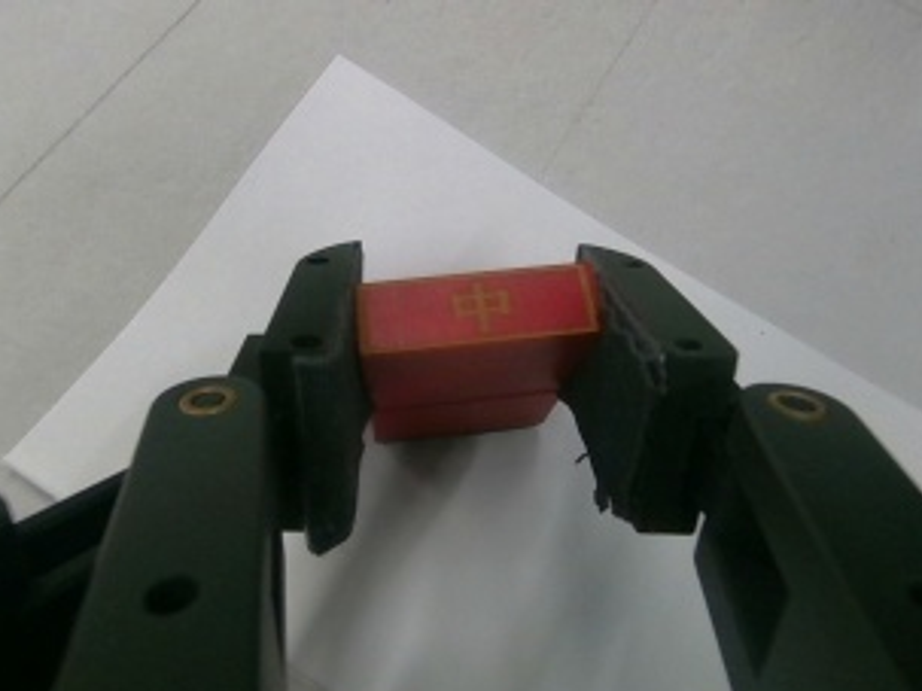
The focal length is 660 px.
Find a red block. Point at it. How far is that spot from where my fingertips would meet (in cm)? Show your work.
Where the fingertips would meet: pixel (452, 336), depth ~ 10.8 cm
Red block: pixel (479, 339), depth ~ 9.5 cm
Forward = object depth - fingertip depth = 9.5 - 10.8 = -1.3 cm
Right of the fingertips ~ 0.3 cm
Down from the fingertips ~ 0.1 cm
Total distance = sqrt(forward**2 + right**2 + down**2) = sqrt((-1.3)**2 + 0.3**2 + 0.1**2) = 1.3 cm
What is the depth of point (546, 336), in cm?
9.6
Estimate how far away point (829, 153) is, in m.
0.153
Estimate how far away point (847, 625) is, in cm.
5.5
